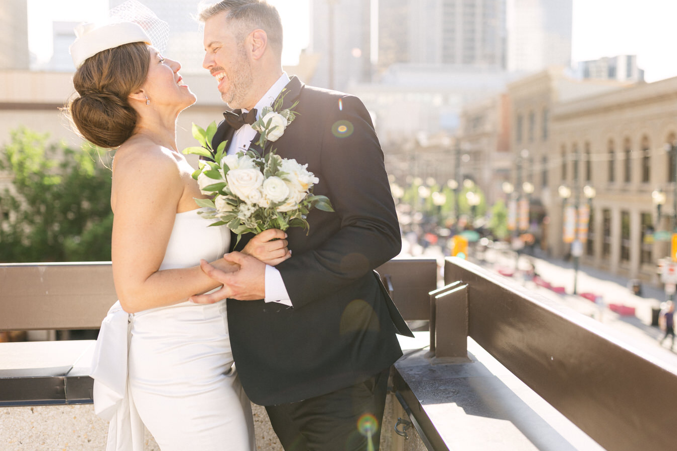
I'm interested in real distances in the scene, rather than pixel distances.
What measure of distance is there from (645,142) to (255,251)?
37.7 meters

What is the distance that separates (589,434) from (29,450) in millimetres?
2763

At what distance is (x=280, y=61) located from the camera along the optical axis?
2.71 m

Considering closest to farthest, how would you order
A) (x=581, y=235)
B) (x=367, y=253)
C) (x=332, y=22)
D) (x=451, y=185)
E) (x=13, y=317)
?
1. (x=367, y=253)
2. (x=13, y=317)
3. (x=332, y=22)
4. (x=581, y=235)
5. (x=451, y=185)

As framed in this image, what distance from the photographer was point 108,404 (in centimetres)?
235

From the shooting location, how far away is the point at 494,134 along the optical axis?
62083 millimetres

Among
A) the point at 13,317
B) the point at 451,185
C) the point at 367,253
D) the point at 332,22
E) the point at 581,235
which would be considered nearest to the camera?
the point at 367,253

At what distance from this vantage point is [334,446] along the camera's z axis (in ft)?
7.44

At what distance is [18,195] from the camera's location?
18.5 meters

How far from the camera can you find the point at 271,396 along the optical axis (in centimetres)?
230

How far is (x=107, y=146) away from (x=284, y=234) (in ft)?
3.21

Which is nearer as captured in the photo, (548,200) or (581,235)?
(581,235)

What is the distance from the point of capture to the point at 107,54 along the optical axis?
8.13ft

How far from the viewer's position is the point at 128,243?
2.18 m

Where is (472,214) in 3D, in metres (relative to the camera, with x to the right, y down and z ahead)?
(10.99, -0.91, 46.74)

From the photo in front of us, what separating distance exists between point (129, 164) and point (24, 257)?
16.5m

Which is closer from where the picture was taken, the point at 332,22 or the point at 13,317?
the point at 13,317

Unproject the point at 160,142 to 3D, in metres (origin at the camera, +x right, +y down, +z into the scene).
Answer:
(-0.78, -0.37, 2.52)

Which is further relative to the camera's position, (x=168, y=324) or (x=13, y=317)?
(x=13, y=317)

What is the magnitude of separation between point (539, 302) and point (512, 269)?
33.7 metres

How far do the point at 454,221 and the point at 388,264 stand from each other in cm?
4752

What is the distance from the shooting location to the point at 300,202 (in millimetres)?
2167

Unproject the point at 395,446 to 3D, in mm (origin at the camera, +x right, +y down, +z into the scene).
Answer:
(308, 1183, 3071)
